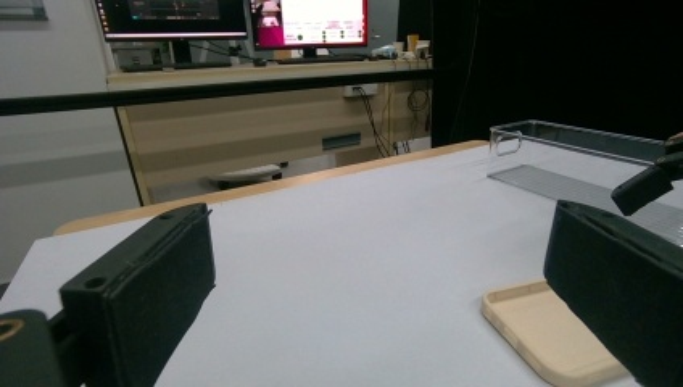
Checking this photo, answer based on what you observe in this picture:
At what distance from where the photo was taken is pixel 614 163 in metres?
0.392

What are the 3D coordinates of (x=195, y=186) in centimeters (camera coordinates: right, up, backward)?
(-88.8, 4.3, -210.9)

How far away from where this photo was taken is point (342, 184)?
0.516 meters

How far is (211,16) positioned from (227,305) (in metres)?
1.716

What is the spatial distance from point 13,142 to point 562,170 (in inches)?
59.56

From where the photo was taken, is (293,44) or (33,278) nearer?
(33,278)

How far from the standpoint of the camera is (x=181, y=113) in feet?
4.423

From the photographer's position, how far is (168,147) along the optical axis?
4.508ft

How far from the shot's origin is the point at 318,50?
6.371 ft

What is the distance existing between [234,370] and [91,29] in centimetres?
133.6

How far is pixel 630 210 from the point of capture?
0.292m

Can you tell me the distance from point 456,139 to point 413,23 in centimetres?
95.0

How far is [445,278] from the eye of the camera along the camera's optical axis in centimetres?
29.9

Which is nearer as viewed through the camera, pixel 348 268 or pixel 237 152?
pixel 348 268

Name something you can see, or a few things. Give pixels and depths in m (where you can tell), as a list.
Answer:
- case (546, 339): 0.232 m
- tray (580, 149)

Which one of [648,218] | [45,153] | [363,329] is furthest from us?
[45,153]

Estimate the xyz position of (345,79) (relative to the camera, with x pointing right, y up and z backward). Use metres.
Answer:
(0.011, 0.416, -1.282)

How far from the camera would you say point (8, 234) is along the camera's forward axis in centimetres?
118.7
